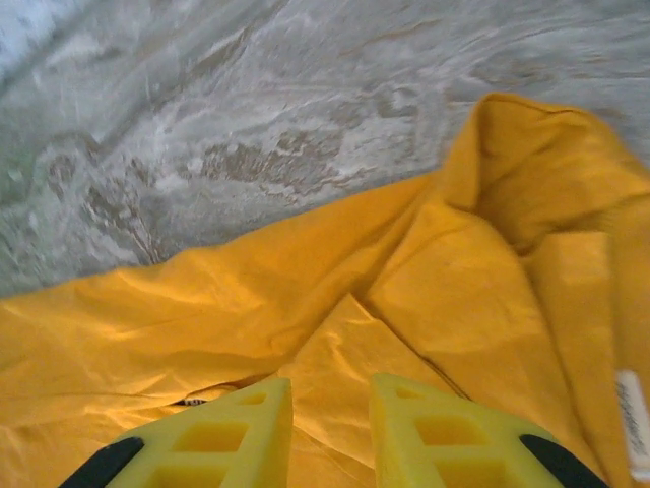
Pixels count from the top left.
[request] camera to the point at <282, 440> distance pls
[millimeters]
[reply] 81 mm.
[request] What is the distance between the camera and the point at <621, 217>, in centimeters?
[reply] 17.6 cm.
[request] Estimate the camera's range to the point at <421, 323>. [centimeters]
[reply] 20.9 cm.
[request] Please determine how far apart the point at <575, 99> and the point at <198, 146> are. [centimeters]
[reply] 25.3 cm.
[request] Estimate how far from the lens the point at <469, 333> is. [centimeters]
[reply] 19.7 cm.
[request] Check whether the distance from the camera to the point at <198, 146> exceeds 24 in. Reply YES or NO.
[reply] NO.
